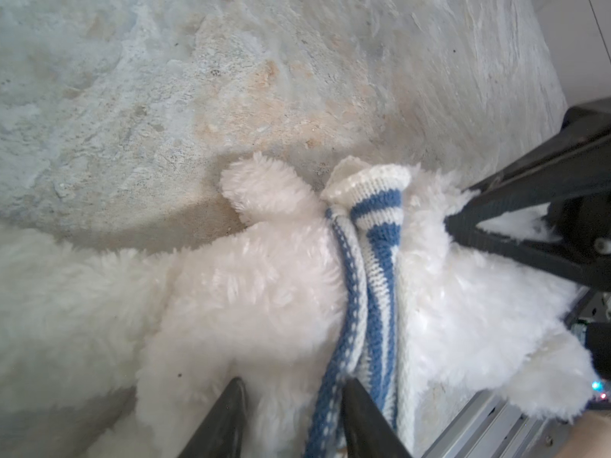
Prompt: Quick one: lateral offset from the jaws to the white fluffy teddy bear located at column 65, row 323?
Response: Left 10.0 cm

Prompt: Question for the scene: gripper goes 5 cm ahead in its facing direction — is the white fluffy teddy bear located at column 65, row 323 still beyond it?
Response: No

